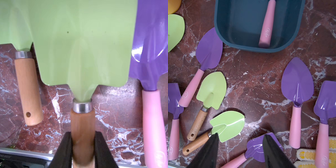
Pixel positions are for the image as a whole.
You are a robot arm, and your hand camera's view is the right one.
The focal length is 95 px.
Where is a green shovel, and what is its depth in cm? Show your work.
Location: (228, 125)
Edges: (188, 143), (244, 117)
Apparent size = sqrt((244 - 188)**2 + (143 - 117)**2) = 62 px
Physical size ~ 17.4 cm
Distance = focal length * physical size / apparent size = 95 * 17.4 / 62 = 26.7 cm
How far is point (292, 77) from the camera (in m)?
0.230
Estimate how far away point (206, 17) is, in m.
0.257
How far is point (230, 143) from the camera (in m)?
0.282
